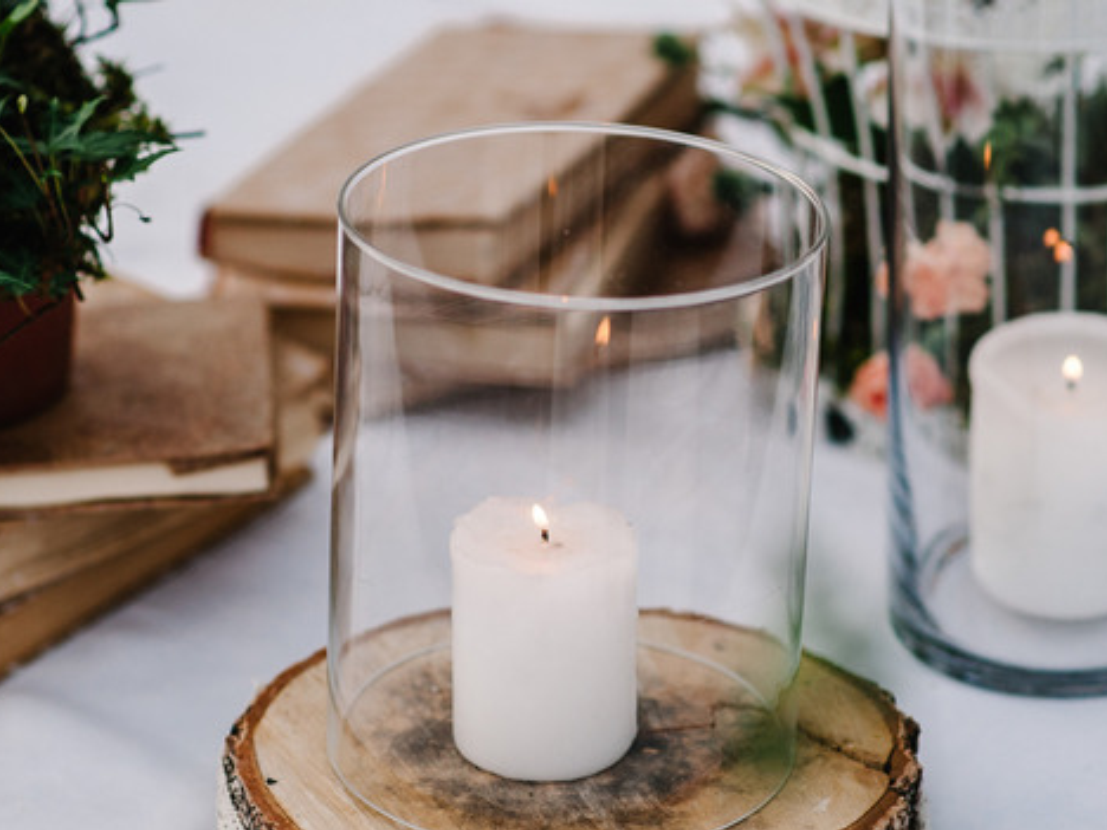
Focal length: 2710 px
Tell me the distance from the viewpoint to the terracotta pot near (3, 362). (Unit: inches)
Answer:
Around 35.9 inches
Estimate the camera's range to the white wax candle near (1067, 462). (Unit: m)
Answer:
Around 0.923 meters
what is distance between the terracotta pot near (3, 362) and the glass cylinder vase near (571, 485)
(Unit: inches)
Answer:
Around 8.3 inches
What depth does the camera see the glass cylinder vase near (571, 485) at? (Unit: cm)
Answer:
Around 82.6 centimeters
